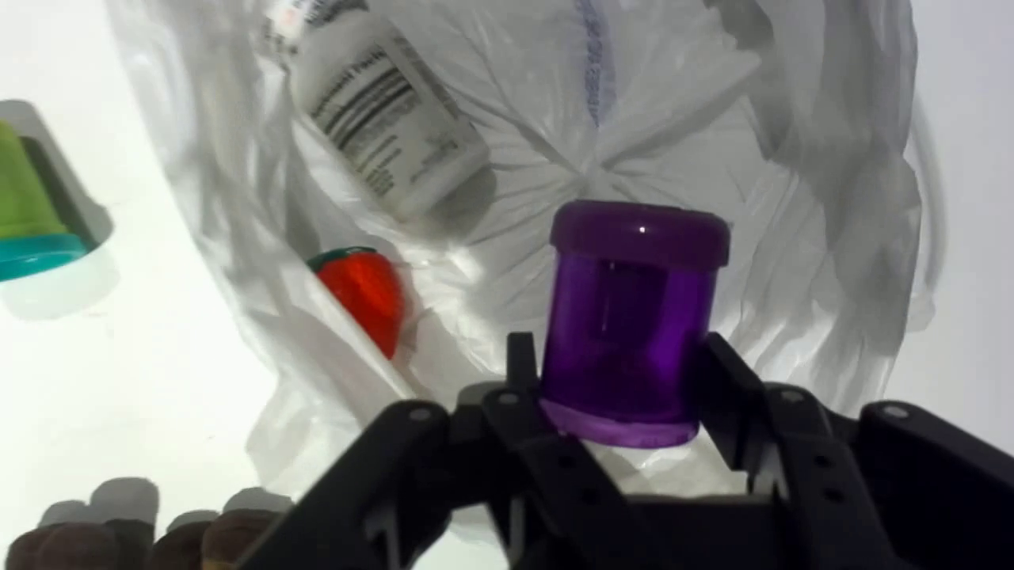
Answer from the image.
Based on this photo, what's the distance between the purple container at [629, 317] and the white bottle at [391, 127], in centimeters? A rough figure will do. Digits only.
11
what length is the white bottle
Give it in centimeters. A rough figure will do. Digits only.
7
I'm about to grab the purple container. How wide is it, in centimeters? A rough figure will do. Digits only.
4
